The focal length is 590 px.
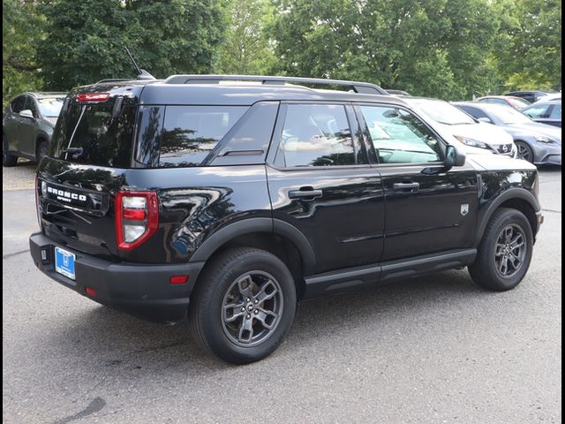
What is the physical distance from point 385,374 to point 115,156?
82.9 inches

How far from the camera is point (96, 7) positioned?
1551 cm

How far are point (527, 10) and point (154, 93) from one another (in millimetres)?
34040

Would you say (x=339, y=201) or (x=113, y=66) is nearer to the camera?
(x=339, y=201)

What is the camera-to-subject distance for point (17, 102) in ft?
43.5

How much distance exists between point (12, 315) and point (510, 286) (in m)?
4.18

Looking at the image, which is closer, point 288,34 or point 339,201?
point 339,201

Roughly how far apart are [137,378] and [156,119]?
1561mm

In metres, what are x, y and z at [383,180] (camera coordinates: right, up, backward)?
(0.74, 0.23, -4.31)

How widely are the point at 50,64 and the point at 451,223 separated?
589 inches

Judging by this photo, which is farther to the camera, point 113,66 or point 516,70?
point 516,70

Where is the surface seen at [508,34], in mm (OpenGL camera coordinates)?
(10441, 8234, -27422)

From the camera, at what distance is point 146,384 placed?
3.50 m

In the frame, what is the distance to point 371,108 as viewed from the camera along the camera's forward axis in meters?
4.46

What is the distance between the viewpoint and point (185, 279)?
3.47 m

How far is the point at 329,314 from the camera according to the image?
4715 millimetres

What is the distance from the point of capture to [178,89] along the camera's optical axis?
11.8 ft

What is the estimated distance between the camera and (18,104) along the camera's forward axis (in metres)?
13.2

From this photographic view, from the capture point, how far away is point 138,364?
12.4 feet

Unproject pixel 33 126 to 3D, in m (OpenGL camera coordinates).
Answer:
(-5.05, 1.72, -11.99)

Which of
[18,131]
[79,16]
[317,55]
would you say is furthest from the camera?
[317,55]

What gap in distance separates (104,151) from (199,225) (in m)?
0.77

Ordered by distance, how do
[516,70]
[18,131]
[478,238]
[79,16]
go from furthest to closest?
[516,70]
[79,16]
[18,131]
[478,238]
